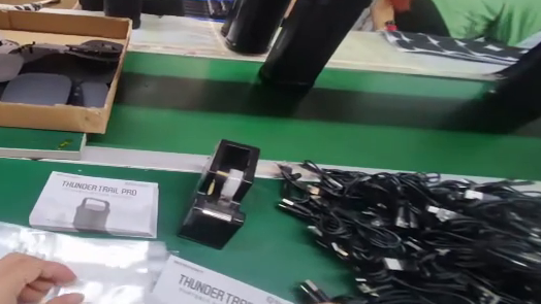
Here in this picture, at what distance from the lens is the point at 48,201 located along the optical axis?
28.9 centimetres

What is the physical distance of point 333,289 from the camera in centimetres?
37.1

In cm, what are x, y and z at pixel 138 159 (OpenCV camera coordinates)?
(-16.8, 1.7, 40.6)

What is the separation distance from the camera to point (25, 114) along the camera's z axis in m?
0.319

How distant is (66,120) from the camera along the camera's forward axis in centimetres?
34.6

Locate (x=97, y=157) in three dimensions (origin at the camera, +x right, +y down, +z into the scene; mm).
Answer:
(-218, 13, 384)

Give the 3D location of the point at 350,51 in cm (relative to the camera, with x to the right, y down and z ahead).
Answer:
(20.4, -36.5, 99.5)

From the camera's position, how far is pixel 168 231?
347 millimetres

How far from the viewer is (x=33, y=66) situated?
1.238 feet

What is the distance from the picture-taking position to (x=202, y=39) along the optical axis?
805mm

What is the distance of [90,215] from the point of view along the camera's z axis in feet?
0.993

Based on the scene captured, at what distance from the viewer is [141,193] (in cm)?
35.5
